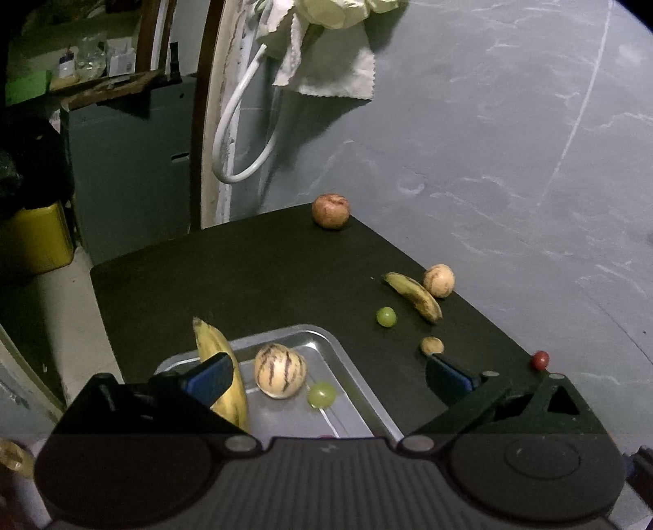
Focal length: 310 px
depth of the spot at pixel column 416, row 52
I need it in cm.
37.7 centimeters
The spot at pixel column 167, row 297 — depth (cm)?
33.9 centimeters
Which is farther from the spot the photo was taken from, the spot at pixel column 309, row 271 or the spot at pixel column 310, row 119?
the spot at pixel column 310, row 119
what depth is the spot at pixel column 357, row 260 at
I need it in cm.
49.2 centimeters
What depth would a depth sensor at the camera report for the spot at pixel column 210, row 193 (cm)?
74.0 centimeters
